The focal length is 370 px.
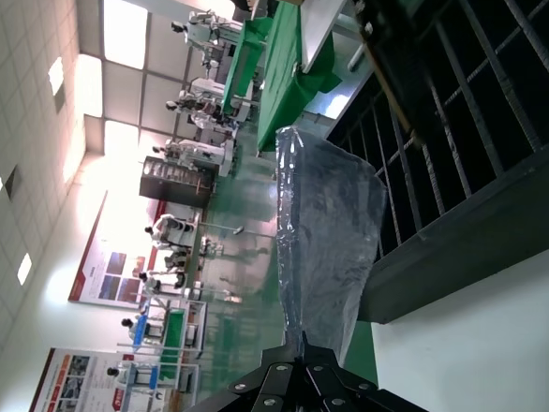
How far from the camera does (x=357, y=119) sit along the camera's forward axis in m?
0.598

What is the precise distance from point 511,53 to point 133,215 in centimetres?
876.3

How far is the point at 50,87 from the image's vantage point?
6.035 metres

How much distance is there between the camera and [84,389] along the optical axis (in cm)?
656.8

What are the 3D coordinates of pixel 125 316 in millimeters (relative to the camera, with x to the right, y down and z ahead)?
(-3015, 2223, 7424)

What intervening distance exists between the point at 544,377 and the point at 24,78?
6479 mm

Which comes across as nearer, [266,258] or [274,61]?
[274,61]

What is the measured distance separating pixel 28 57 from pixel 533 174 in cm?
645.6

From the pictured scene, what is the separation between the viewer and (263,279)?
413.6 centimetres

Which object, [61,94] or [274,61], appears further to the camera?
[61,94]

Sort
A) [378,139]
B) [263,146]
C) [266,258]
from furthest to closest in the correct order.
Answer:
[266,258] > [263,146] > [378,139]

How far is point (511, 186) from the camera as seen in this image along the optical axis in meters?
0.320

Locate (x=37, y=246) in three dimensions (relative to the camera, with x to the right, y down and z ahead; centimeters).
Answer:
(-441.9, 75.9, 685.6)

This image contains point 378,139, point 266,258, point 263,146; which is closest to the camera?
point 378,139

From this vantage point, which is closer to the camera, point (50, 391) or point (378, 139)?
point (378, 139)

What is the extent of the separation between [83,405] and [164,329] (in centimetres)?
198.1

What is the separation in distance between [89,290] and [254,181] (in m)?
4.477

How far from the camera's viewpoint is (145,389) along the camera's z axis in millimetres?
6229

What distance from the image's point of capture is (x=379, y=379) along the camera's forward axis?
2.060 ft

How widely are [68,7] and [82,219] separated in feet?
13.495

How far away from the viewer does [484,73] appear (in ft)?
1.270

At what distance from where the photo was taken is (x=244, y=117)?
5761 mm

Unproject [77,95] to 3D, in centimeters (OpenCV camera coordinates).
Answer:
(-389.1, -219.1, 728.5)
